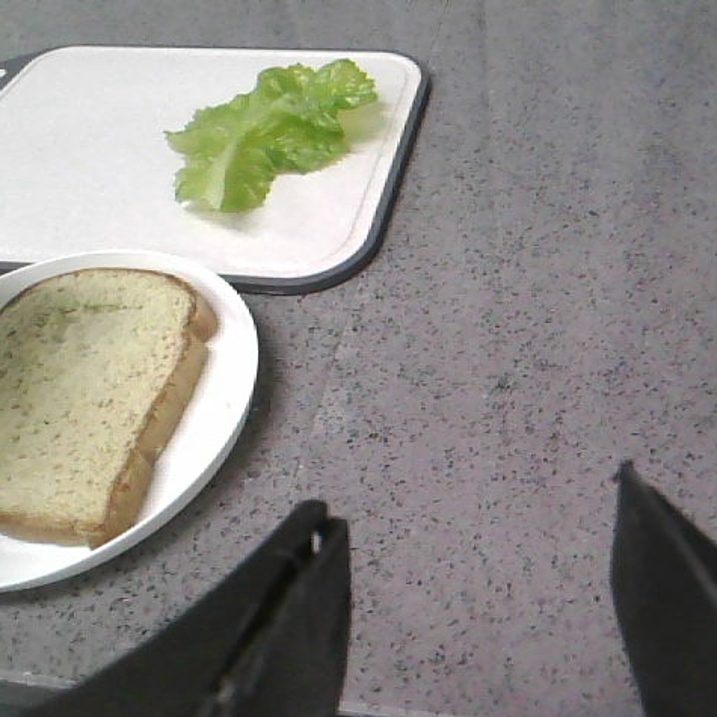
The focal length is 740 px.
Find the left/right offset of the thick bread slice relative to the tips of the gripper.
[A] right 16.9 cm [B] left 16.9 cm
[B] left 16.9 cm
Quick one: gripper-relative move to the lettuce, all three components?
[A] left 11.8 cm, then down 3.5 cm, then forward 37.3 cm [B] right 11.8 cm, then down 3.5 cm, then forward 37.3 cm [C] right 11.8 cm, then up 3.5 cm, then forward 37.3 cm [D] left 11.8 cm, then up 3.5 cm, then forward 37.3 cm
[D] left 11.8 cm, then up 3.5 cm, then forward 37.3 cm
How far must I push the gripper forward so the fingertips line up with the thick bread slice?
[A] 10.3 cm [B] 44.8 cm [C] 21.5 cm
[C] 21.5 cm
